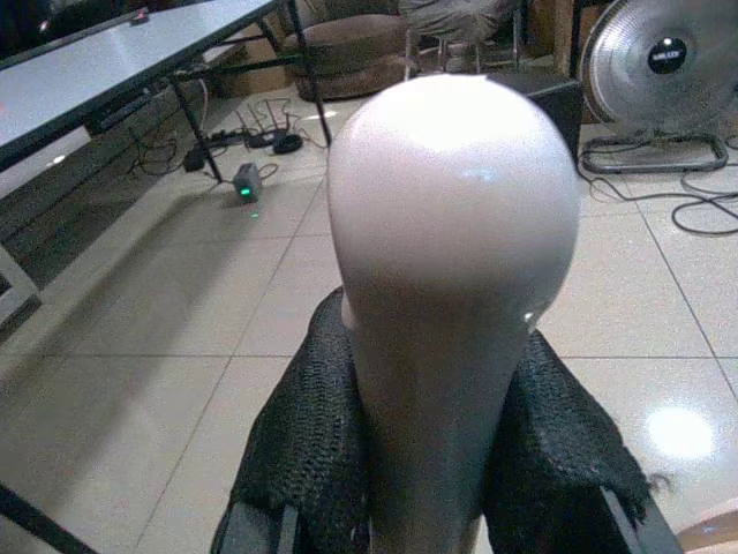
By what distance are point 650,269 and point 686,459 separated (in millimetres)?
449

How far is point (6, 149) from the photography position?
0.590 metres

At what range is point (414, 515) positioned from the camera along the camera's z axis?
70 mm

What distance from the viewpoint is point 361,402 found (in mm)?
62

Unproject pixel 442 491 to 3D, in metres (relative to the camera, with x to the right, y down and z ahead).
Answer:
(0.010, 0.030, 0.066)

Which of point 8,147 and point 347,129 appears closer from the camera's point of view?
point 347,129

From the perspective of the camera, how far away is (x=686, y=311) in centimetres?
94.1

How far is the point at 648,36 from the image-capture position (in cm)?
122.3

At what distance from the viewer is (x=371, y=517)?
0.076m

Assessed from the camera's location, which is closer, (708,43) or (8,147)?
(8,147)

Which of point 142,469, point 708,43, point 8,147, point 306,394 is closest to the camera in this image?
point 306,394

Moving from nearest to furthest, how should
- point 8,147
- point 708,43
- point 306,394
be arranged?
point 306,394 → point 8,147 → point 708,43

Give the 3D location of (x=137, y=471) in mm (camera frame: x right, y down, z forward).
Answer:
(-451, 369, 896)

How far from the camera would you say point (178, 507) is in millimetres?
830

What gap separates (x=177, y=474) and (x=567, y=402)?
0.969 meters

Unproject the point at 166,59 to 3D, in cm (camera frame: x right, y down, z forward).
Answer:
(-37.5, -40.0, 84.8)

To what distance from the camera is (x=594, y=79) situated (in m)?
1.296

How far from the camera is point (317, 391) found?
61 mm

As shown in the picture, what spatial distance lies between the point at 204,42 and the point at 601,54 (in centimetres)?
103.1

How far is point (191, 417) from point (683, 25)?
1511 mm

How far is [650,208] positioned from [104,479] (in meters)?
1.388

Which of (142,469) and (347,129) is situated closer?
(347,129)

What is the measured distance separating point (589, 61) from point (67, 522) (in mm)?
1621
